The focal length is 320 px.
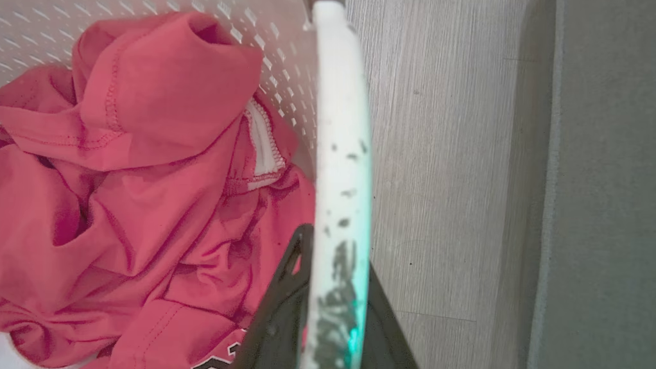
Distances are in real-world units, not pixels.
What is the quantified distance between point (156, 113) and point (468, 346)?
39.3 cm

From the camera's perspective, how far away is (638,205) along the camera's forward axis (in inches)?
6.75

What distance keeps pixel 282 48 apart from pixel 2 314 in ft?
0.669

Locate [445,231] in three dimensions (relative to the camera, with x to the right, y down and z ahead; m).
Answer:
(0.137, 0.056, 0.375)

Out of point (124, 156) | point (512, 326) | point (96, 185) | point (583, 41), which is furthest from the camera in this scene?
point (512, 326)

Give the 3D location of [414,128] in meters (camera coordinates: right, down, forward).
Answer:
(0.105, -0.067, 0.386)

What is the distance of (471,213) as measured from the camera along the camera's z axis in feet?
1.225

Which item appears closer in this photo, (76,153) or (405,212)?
(76,153)

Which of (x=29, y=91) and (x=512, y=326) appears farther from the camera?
(x=512, y=326)

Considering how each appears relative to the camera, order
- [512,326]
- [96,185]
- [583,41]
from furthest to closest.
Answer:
[512,326], [583,41], [96,185]

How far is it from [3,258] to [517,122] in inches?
18.02

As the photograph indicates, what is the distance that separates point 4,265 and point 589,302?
330 mm

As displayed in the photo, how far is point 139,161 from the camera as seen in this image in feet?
0.487

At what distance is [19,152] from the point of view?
164 millimetres

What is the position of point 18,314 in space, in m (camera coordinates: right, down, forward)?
(-0.167, 0.070, 0.163)

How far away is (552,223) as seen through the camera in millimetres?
242

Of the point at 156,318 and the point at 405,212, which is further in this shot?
the point at 405,212

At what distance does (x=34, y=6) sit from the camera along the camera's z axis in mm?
149

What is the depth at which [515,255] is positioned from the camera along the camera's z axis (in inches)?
14.44

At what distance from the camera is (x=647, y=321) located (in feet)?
0.523

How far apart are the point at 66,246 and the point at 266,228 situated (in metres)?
0.097

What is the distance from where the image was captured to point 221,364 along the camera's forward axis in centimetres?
15.4

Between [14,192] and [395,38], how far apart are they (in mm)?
389
